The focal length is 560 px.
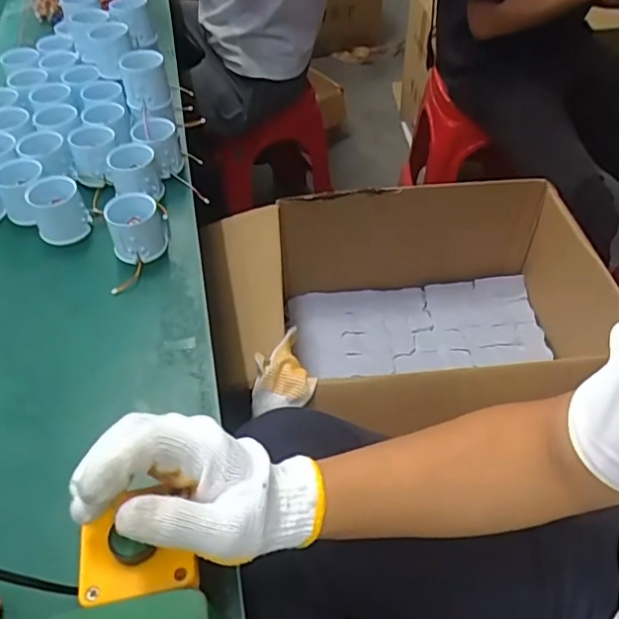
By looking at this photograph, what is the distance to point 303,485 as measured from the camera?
0.382 meters

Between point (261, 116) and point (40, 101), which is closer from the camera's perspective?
point (40, 101)

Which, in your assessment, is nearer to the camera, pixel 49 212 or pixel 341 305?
pixel 49 212

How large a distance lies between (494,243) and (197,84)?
0.774 metres

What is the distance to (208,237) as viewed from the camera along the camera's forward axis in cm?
106.7

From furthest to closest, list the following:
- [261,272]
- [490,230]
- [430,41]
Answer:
[430,41], [490,230], [261,272]

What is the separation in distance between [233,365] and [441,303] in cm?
64.6

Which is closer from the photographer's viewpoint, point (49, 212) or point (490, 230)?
point (49, 212)

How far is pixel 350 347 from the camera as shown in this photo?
1.240m

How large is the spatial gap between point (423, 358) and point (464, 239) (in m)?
0.285

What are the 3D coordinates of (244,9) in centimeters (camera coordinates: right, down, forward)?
(-13.5, -62.7, 116.9)

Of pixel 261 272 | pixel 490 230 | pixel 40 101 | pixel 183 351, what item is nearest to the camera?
pixel 183 351

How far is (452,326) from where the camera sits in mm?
1282

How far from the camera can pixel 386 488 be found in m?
0.394

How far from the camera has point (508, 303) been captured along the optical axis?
51.67 inches

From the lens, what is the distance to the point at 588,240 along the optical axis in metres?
1.099

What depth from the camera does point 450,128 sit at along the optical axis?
1.412 meters

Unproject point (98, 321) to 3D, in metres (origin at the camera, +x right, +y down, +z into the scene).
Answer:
(-0.199, 0.012, 0.529)

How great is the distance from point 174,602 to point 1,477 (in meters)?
0.195

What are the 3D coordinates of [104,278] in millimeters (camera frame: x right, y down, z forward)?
(-210, -32, 574)

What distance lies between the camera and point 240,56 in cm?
124.3

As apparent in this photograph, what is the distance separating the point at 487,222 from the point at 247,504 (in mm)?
1038

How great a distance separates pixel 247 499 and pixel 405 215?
0.937 meters
